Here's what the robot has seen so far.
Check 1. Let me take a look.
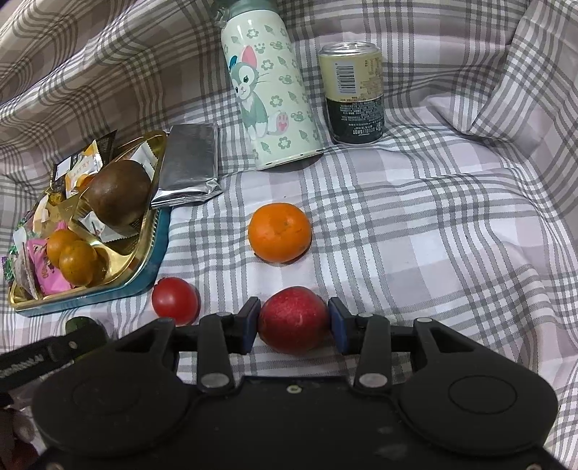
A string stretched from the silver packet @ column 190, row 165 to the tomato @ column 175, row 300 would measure 134 millimetres.
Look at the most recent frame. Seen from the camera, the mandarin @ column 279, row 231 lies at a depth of 173 millimetres.
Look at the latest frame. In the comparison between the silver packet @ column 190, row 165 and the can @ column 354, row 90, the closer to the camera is the can.
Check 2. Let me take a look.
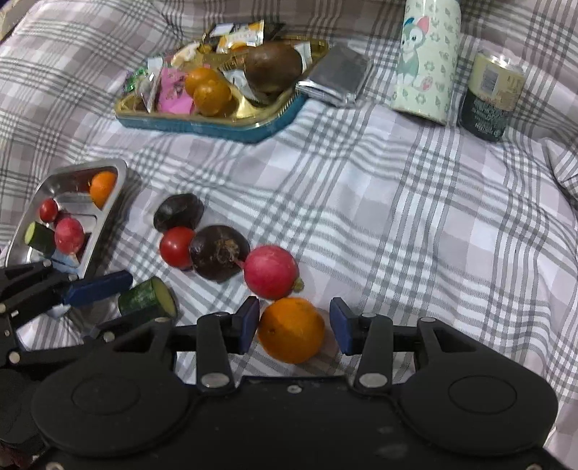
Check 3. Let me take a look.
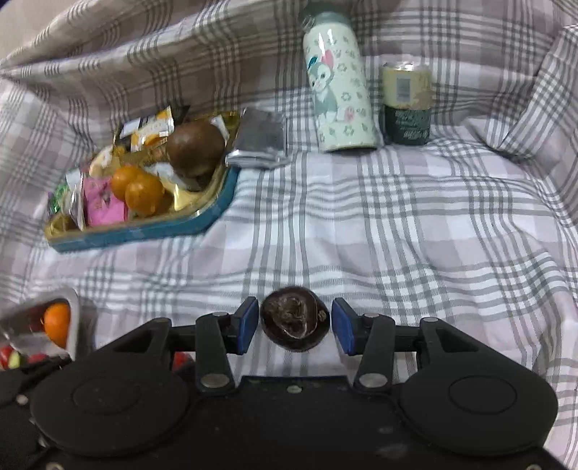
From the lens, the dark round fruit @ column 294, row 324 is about 132 millimetres away.
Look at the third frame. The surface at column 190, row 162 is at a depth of 243 millimetres.
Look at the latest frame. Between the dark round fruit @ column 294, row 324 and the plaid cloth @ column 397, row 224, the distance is 125 millimetres.
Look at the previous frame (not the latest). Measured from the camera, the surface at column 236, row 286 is 191 millimetres away.
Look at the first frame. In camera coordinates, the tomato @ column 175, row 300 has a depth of 166 millimetres.
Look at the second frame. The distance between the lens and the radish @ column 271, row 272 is 163 millimetres.
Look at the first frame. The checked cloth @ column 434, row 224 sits 181 millimetres from the camera.
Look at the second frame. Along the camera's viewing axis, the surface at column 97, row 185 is 220 millimetres out.
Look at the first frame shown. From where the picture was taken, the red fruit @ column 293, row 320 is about 118 millimetres away.
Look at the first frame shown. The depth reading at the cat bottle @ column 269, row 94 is 199 millimetres.
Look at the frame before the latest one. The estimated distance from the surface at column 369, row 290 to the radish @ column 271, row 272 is 69 millimetres.
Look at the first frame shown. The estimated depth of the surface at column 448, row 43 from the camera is 171 millimetres.
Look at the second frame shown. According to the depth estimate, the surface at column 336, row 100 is 248 millimetres from the camera.
